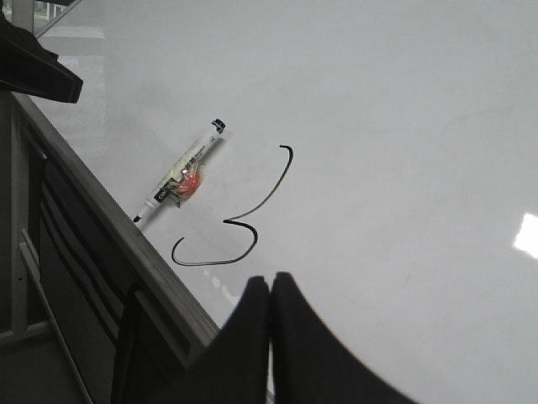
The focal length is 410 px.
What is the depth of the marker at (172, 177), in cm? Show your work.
True size ≈ 14.1 cm
Opposite edges: (133, 221), (223, 122)
Apparent size = √((223 - 133)² + (221 - 122)²) = 134 px
Depth = focal length · true size / apparent size = 410 · 14.1 / 134 = 43.1 cm
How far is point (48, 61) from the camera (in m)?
0.322
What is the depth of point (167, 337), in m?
0.406
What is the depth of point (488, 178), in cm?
32.7
